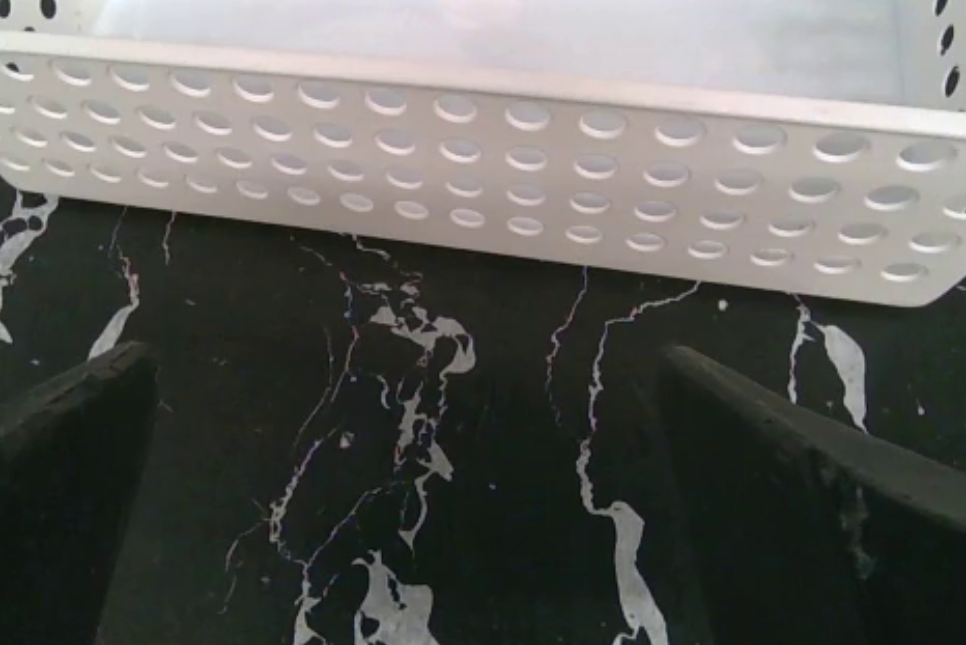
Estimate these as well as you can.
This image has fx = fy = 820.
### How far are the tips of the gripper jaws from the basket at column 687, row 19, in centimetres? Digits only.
17.1

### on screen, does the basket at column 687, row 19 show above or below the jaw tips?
above

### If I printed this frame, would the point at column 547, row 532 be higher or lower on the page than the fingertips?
lower

